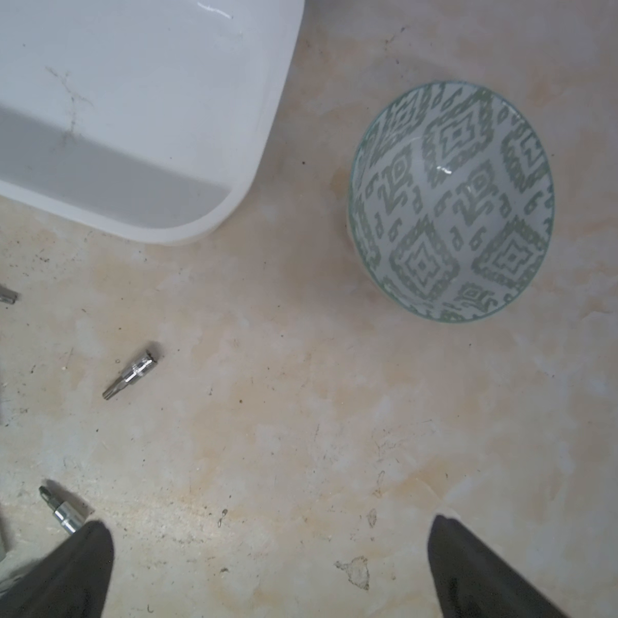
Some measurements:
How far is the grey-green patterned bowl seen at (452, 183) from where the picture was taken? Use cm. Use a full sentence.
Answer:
Along the camera's viewing axis, the grey-green patterned bowl is 22.4cm out.
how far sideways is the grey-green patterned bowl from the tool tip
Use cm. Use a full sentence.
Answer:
Laterally, the grey-green patterned bowl lies away from the gripper tips by 11.4cm to the right.
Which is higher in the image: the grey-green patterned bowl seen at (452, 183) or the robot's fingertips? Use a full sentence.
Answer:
In the image, the grey-green patterned bowl seen at (452, 183) appears higher than the robot's fingertips.
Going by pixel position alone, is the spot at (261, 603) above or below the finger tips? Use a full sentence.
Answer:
The spot at (261, 603) appears below the finger tips in the picture.
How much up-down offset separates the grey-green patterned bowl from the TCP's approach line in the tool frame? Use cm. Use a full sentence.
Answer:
Seen from the wrist camera, the grey-green patterned bowl sits off the gripper axis vertically, at 6.5cm up.
